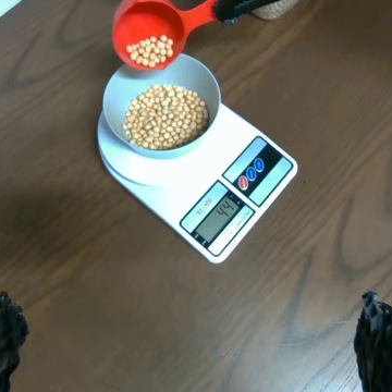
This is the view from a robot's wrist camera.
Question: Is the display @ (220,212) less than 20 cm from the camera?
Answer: No.

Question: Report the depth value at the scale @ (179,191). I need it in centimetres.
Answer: 39.5

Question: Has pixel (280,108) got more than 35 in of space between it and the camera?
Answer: No.

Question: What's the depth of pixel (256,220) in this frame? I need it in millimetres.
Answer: 394

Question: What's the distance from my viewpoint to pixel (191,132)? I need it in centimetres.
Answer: 39.0

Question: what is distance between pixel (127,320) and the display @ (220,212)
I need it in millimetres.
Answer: 152

